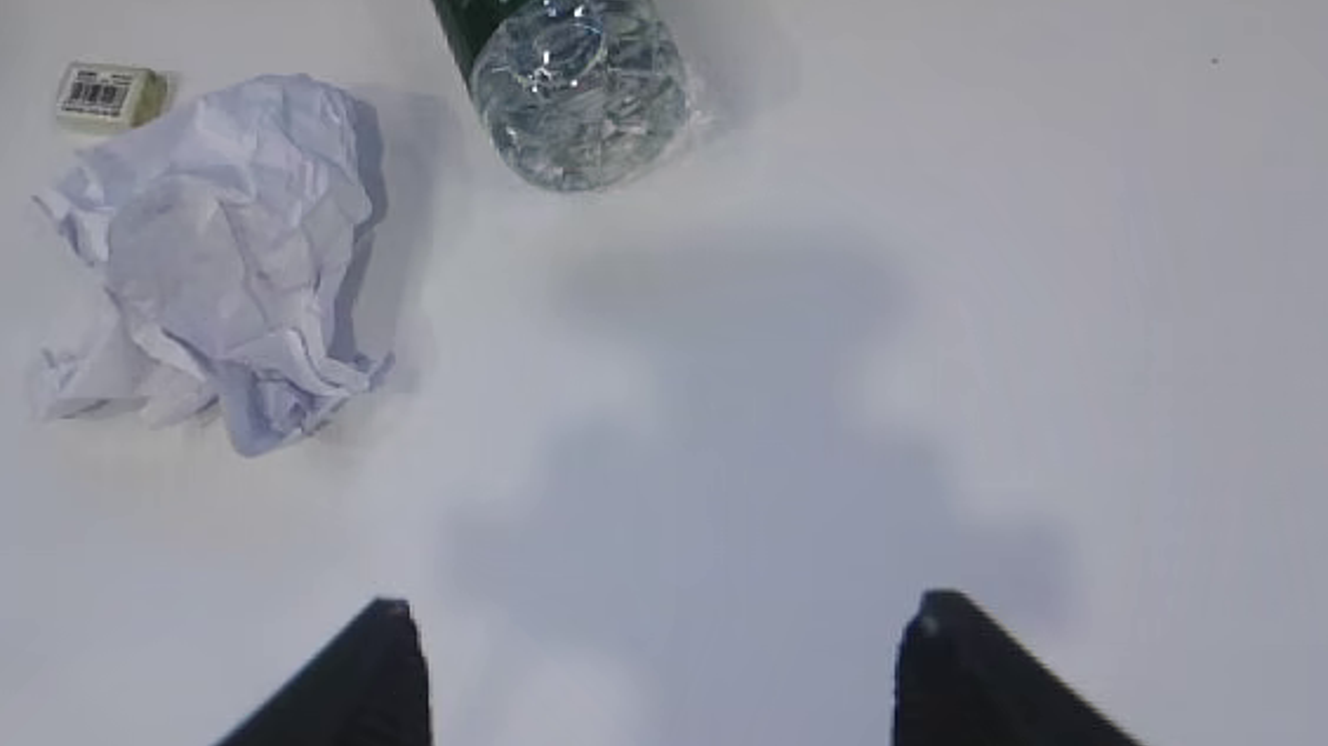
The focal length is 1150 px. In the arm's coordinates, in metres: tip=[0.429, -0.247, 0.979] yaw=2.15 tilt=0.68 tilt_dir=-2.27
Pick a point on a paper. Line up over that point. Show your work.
Paper: pixel (224, 255)
Going straight down, the gripper lands at: (805, 635)
Gap right in the picture ≈ -0.152 m
Gap up in the picture ≈ 0.104 m
Picture right, in the arm's axes = (cos(yaw), sin(yaw)) = (cos(2.15), sin(2.15)) = (-0.547, 0.837)
Picture up, in the arm's axes = (-sin(yaw), cos(yaw)) = (-0.837, -0.547)
Move = gap right · picture right + gap up · picture up = -0.152 · (-0.547, 0.837) + 0.104 · (-0.837, -0.547) = (-0.004, -0.184) m
New position = tip + move = (0.429, -0.247) + (-0.004, -0.184) = (0.425, -0.431) m
Length of the move = √((-0.004)² + (-0.184)²) = 0.184 m
Lined up before moving (within 0.02 m)? 0.184 ≥ 0.02, so no
